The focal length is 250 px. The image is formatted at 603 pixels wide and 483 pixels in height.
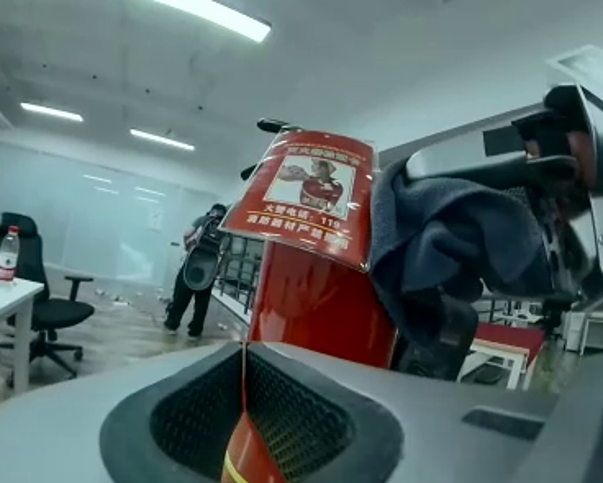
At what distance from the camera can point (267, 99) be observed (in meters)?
3.802

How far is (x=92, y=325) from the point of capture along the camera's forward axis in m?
1.927

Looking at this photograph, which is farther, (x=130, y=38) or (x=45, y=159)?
(x=45, y=159)

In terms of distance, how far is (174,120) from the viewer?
4.336 meters

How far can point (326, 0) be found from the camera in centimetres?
196.1

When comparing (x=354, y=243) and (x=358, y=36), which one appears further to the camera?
(x=358, y=36)

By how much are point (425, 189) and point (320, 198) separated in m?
0.068

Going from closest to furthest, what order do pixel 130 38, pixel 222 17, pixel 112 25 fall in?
pixel 222 17
pixel 112 25
pixel 130 38

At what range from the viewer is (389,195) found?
0.162m

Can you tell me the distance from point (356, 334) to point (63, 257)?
18.600 feet

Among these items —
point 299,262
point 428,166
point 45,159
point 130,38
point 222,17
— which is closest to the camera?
point 428,166

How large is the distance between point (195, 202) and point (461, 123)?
505.8 centimetres

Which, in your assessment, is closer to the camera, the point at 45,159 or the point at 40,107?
the point at 40,107

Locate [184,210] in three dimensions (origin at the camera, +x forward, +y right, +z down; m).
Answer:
(5.037, -2.577, -0.682)

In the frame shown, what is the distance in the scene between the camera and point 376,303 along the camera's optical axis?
185 millimetres

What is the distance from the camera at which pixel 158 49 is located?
101.19 inches

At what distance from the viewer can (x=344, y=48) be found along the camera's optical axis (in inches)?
103.62

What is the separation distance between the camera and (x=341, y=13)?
2117mm

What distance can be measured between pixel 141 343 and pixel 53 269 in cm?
343.9

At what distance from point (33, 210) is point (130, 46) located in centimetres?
373.0

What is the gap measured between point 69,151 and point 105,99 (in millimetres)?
1402

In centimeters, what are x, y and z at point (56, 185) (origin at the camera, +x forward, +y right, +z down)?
(337.7, -485.1, -107.7)

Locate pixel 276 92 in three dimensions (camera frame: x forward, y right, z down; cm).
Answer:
(361.7, -32.8, -241.8)
